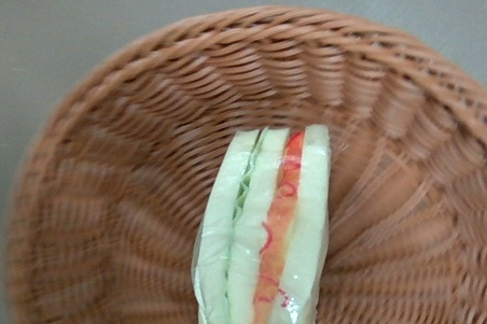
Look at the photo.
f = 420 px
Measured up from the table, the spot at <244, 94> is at 19 mm.
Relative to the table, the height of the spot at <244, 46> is 47 mm.
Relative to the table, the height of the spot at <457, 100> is 53 mm.
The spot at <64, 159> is 45 mm above the table.
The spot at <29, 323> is 50 mm above the table.
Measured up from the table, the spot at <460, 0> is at 0 mm.
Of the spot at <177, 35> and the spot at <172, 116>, the spot at <177, 35> is higher.
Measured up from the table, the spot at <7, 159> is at 0 mm.
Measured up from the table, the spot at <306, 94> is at 21 mm.
